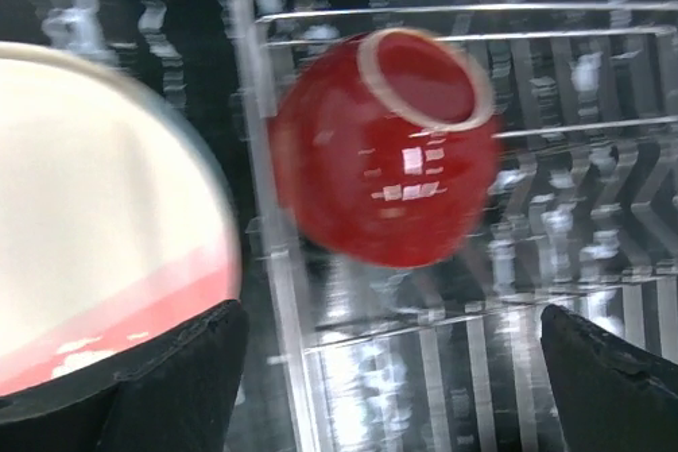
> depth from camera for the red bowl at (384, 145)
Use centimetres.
Around 20.9 centimetres.
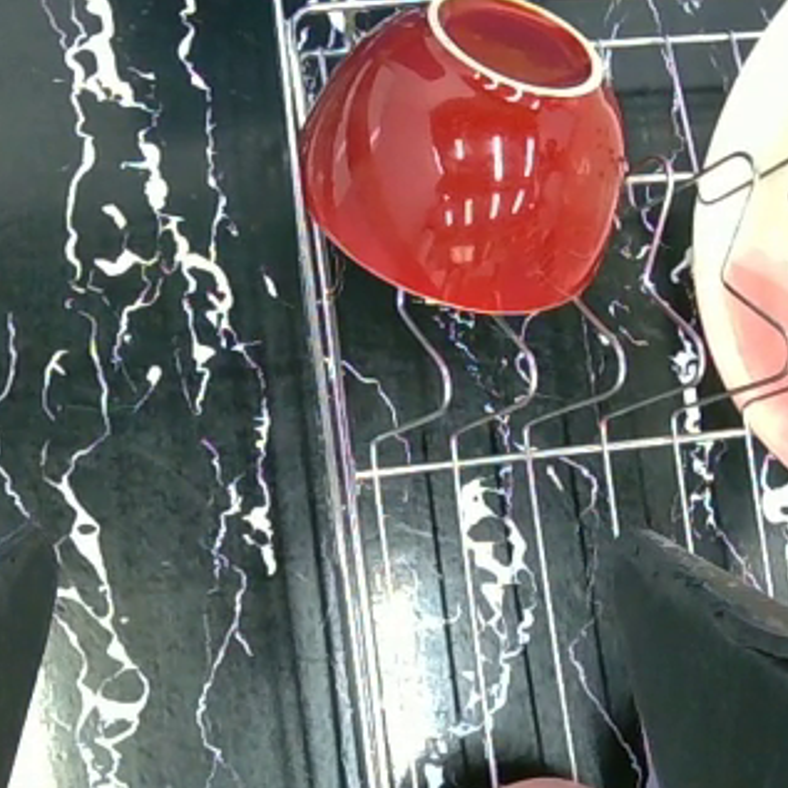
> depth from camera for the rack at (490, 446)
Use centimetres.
Around 39.7 centimetres.
